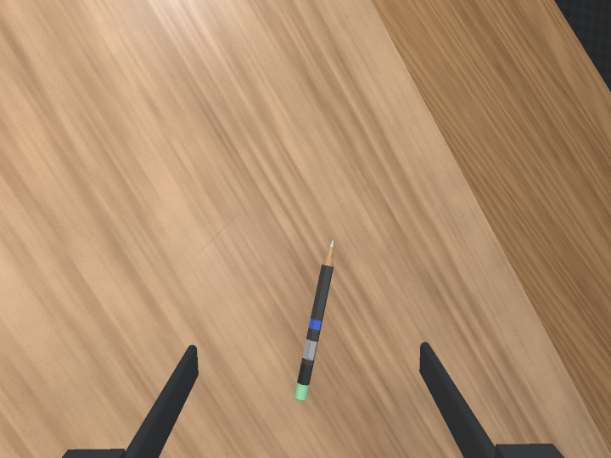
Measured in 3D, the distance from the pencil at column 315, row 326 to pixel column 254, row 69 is 6 inches.
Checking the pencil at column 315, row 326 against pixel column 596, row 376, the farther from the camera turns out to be pixel column 596, row 376.
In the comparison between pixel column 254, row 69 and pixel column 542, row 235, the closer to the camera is pixel column 254, row 69.
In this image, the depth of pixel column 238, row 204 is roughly 9 inches.
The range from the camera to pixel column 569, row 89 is 11 inches.
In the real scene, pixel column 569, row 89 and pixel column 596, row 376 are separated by 8 inches, point to point.
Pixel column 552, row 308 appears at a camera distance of 11 inches.
